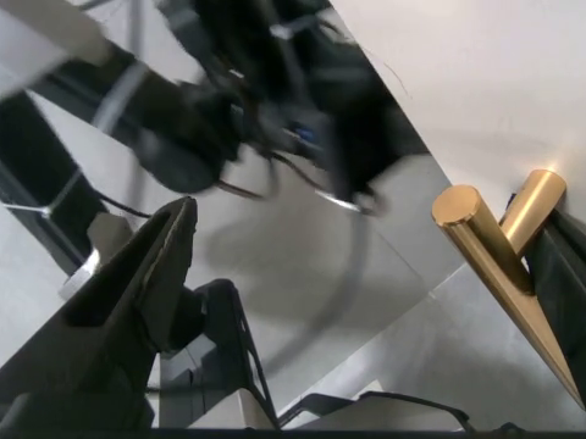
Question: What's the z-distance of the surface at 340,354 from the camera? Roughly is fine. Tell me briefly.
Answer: Its depth is about 88 cm.

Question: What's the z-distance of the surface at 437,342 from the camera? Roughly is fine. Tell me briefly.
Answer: Its depth is about 78 cm.

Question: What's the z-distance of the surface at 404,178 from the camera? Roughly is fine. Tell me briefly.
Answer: Its depth is about 64 cm.

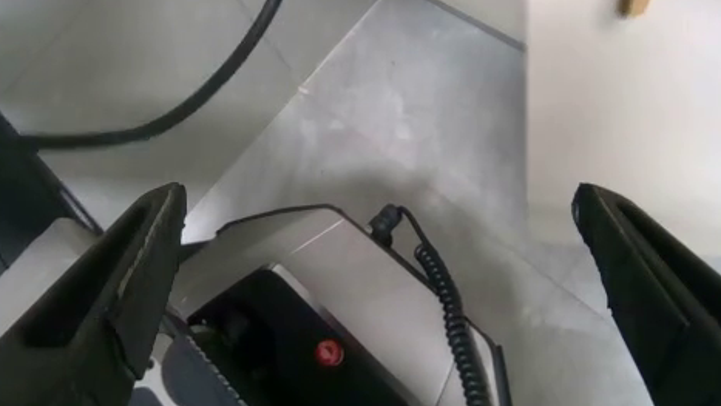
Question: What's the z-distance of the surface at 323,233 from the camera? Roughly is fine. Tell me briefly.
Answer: Its depth is about 59 cm.

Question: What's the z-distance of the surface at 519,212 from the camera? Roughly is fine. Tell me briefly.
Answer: Its depth is about 71 cm.

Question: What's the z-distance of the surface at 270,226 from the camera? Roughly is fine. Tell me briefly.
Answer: Its depth is about 62 cm.

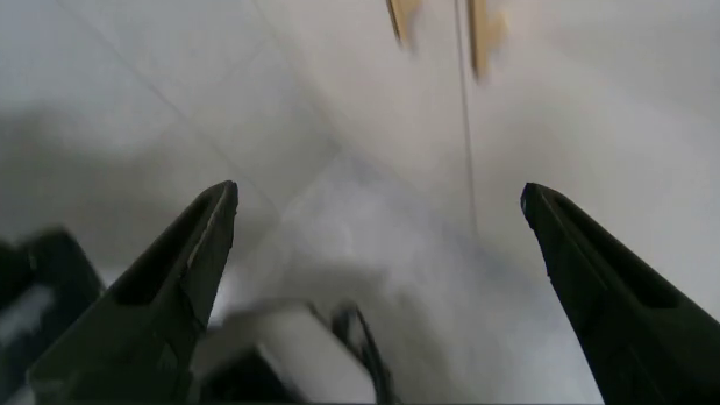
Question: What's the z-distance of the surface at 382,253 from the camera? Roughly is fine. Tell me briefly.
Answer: Its depth is about 81 cm.

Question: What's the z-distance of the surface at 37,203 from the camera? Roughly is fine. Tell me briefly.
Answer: Its depth is about 55 cm.

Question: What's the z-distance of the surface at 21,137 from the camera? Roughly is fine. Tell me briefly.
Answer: Its depth is about 49 cm.

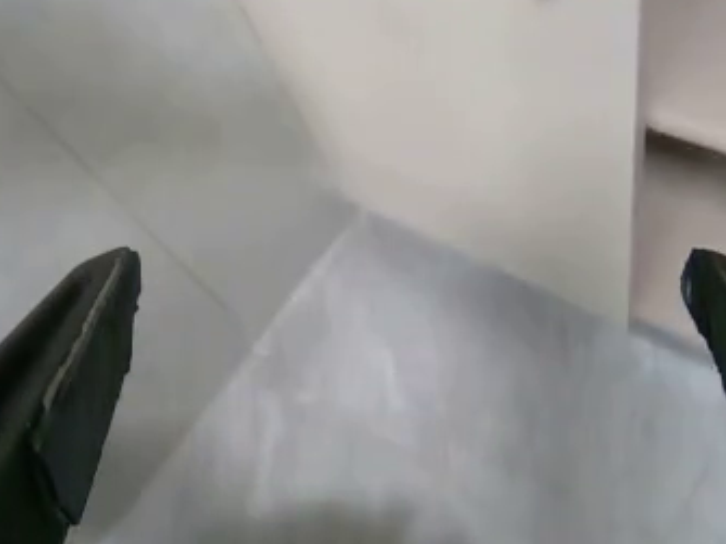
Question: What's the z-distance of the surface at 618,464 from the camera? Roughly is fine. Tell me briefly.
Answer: Its depth is about 73 cm.

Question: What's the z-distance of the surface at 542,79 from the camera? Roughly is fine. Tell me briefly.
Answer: Its depth is about 42 cm.

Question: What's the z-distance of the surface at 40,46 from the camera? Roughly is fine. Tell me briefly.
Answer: Its depth is about 54 cm.

